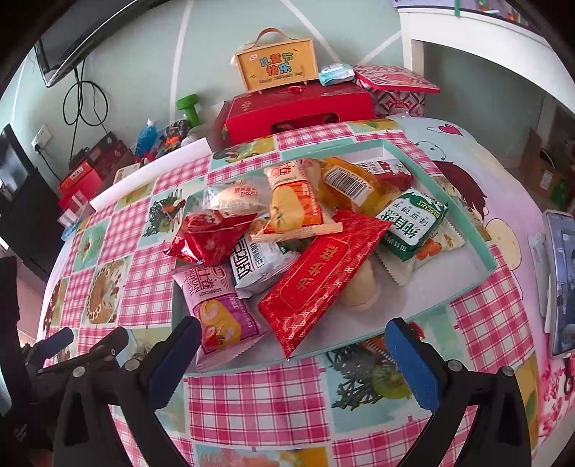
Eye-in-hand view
From the viewpoint of this photo, the spot at (475, 207) is 7.7 inches away.
From the viewpoint of this photo, the snacks @ (287, 234) is 6.7 inches away.
From the viewpoint of this photo, the pink packet @ (219, 309) is 6.4 inches away.
From the viewpoint of this photo, the green biscuit pack @ (413, 226) is 6.0 inches away.
From the viewpoint of this photo, the spot at (116, 295) is 9.6 inches away.
From the viewpoint of this photo, the spot at (122, 135) is 21.5 inches away.
For the spot at (117, 292) versus the spot at (107, 224), the deeper object is the spot at (107, 224).
Checking the spot at (245, 386) against the spot at (473, 174), the farther from the camera turns out to be the spot at (473, 174).
